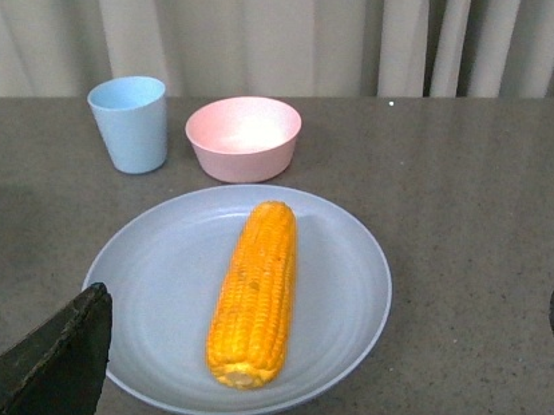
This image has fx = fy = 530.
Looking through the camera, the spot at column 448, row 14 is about 62.7 centimeters away.
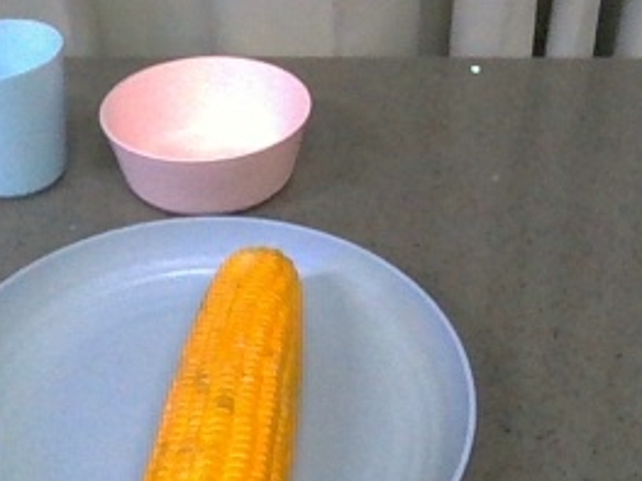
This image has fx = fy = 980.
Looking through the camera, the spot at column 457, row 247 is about 52.2 centimeters away.
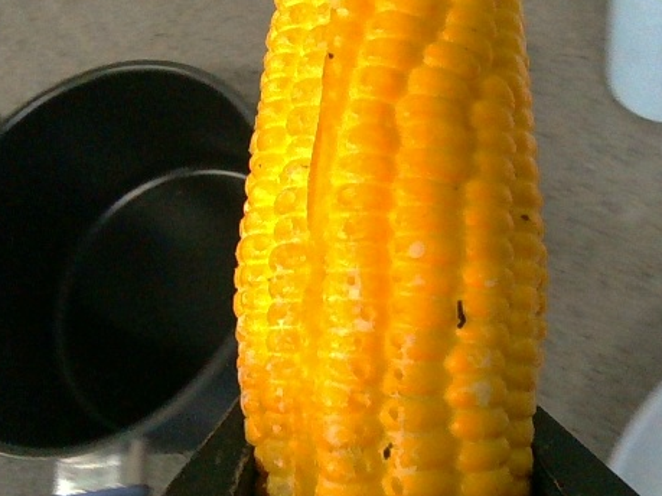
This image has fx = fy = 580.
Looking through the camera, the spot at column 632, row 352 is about 23.7 centimeters away.
